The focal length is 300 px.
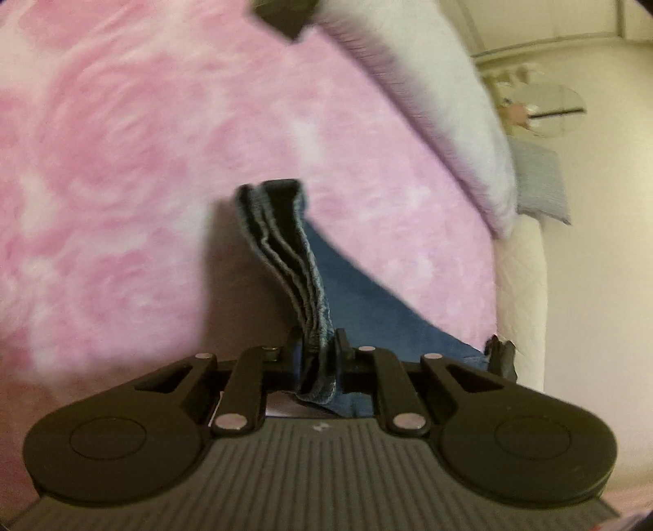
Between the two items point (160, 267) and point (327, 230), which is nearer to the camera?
point (160, 267)

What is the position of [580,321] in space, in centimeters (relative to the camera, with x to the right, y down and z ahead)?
(96.0, 19.3, 82.2)

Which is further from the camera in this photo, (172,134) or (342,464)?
(172,134)

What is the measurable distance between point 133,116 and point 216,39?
121 mm

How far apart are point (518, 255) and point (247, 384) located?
1.352 m

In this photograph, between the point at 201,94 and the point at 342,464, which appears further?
the point at 201,94

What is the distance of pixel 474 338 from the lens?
2.726 feet

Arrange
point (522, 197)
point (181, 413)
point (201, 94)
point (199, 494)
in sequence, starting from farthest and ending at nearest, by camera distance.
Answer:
point (522, 197) > point (201, 94) > point (181, 413) > point (199, 494)

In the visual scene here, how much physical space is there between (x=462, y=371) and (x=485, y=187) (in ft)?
3.189

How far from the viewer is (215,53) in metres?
0.201

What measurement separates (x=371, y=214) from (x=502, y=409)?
0.339 m

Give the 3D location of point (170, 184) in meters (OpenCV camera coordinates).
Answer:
(-0.101, -0.056, 0.174)

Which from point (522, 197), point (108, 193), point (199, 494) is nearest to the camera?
point (199, 494)

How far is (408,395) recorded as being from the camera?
73 mm

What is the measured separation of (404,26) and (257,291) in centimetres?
51.1

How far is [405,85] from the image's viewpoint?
487 millimetres

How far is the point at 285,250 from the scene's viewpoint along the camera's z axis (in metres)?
0.155

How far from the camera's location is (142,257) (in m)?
0.157

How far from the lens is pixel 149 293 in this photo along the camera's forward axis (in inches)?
6.23

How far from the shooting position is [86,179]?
128 millimetres

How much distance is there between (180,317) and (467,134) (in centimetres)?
78.5

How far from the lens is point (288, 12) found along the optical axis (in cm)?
26.9

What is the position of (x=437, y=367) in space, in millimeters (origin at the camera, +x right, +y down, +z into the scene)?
(35, 30, 85)
